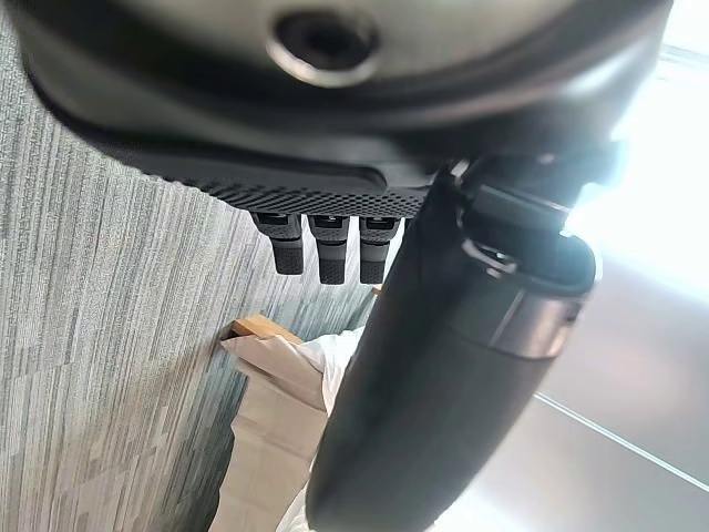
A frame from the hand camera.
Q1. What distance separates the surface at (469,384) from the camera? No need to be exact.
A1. 6 centimeters

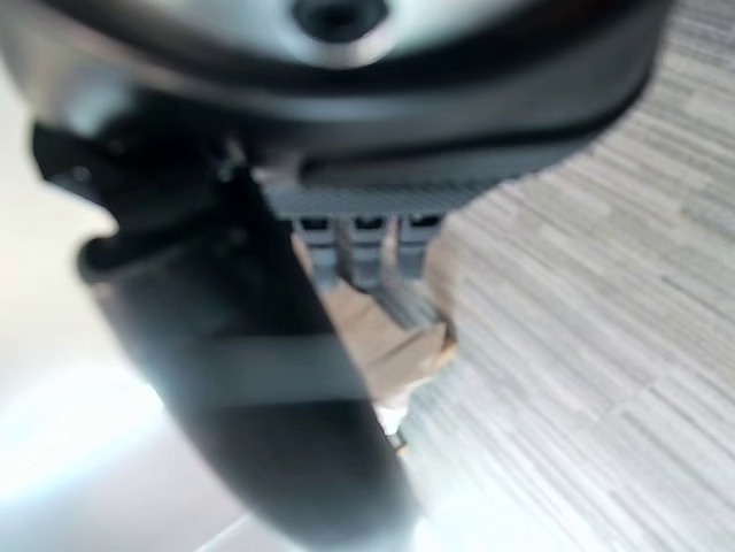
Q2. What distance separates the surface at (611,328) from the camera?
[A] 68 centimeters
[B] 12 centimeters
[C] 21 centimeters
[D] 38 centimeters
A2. A

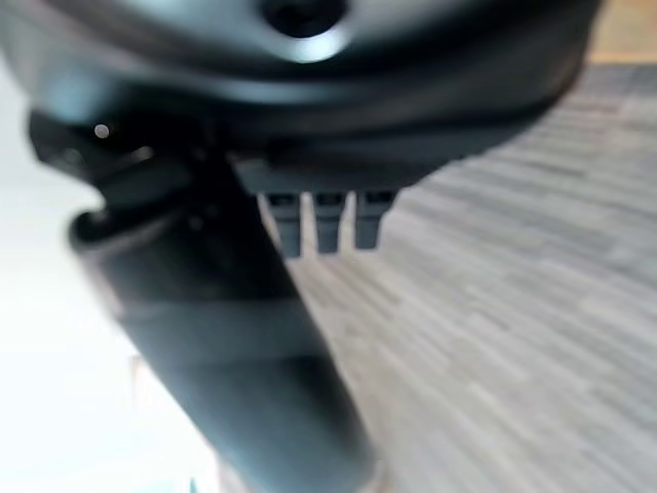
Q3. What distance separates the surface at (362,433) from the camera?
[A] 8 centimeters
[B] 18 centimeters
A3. A

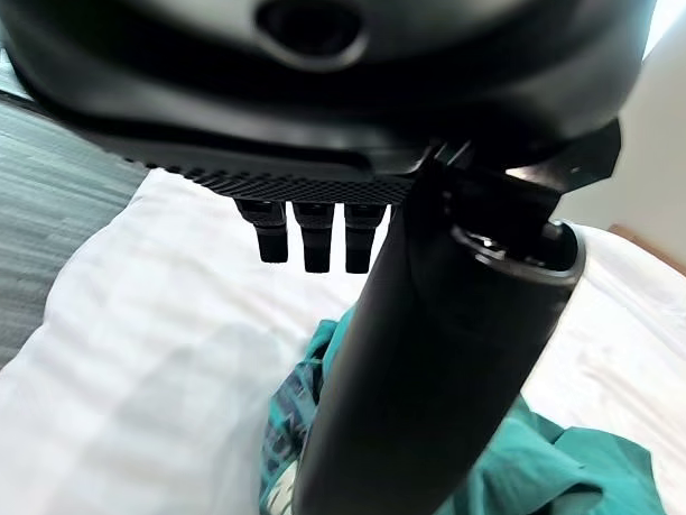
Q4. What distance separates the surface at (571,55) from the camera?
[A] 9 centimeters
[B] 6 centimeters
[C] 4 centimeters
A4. C

